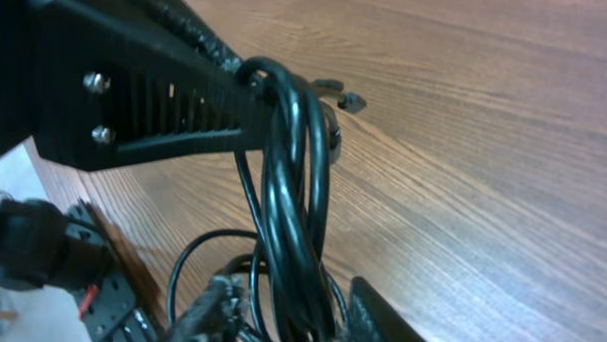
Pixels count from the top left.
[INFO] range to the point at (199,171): 50.5 cm
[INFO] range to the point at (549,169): 34.5 cm
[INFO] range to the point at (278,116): 10.4 cm
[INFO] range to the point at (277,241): 8.9 cm
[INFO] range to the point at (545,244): 31.2 cm
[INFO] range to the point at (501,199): 34.4 cm
